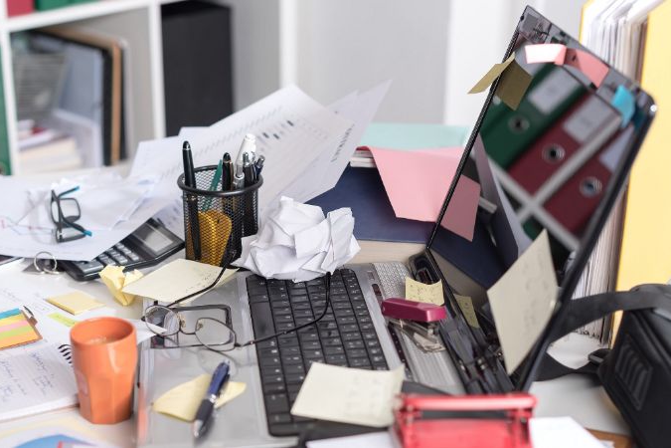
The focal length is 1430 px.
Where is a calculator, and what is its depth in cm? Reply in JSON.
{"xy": [129, 252], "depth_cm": 182.7}
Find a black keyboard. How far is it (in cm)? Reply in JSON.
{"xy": [310, 340], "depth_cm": 156.8}
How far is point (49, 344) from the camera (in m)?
1.621
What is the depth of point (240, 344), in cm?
156.9
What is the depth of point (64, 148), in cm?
298.9
